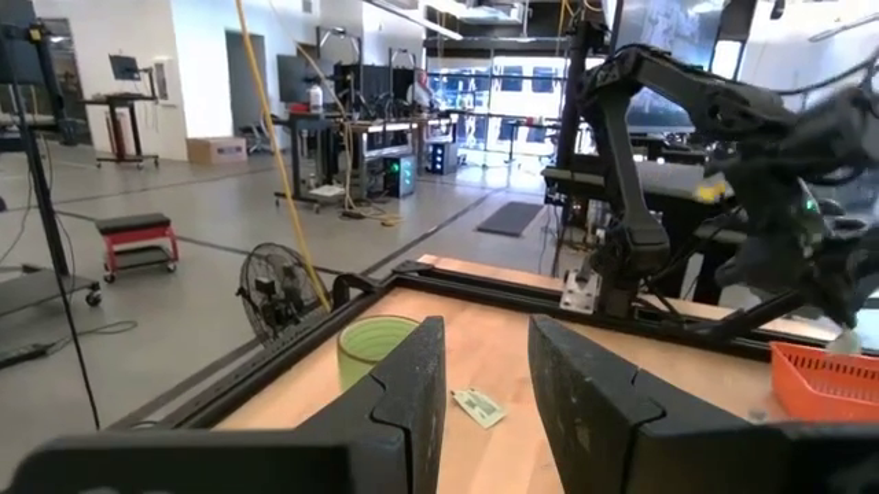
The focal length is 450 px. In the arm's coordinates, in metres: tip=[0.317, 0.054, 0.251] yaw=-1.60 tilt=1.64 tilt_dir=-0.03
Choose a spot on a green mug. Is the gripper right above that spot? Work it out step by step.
Green mug: at (374, 335)
Spot straight below the gripper: below the picture
Offset right in the picture ≈ -0.067 m
Offset up in the picture ≈ 0.304 m
Picture right, in the arm's axes = (cos(yaw), sin(yaw)) = (cos(-1.60), sin(-1.60)) = (-0.029, -1.000)
Picture up, in the arm's axes = (-sin(yaw), cos(yaw)) = (1.000, -0.029)
Move = offset right × picture right + offset up × picture up = -0.067 × (-0.029, -1.000) + 0.304 × (1.000, -0.029) = (0.306, 0.058) m
New position = tip + move = (0.317, 0.054) + (0.306, 0.058) = (0.623, 0.112) m
Length of the move = √(0.306² + 0.058²) = 0.311 m
Lined up (within 0.02 m)? 0.311 ≥ 0.02, so no
